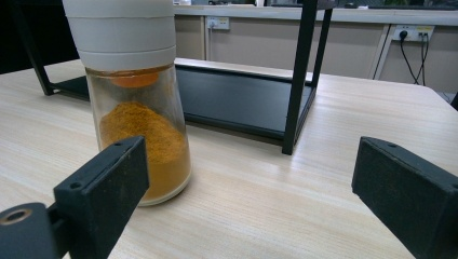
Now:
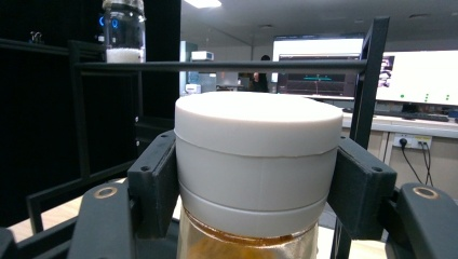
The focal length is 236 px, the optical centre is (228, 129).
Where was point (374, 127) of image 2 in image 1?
[372, 20]
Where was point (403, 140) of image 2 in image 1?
[403, 33]
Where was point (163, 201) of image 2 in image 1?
on the gripper
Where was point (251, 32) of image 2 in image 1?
out of view
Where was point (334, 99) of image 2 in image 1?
out of view
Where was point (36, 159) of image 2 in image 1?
[28, 64]
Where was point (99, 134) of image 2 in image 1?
hidden
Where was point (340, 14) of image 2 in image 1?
out of view
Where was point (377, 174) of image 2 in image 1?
on the gripper
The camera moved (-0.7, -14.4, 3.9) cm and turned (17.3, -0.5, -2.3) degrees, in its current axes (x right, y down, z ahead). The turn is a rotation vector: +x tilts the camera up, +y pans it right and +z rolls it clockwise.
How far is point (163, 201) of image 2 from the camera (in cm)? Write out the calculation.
In image 1: it moves with the camera, so can't triangulate
Depth by eye ~ 7.6 cm
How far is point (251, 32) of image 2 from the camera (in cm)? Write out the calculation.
In image 1: out of view, so can't triangulate
Depth by eye ~ 534.0 cm
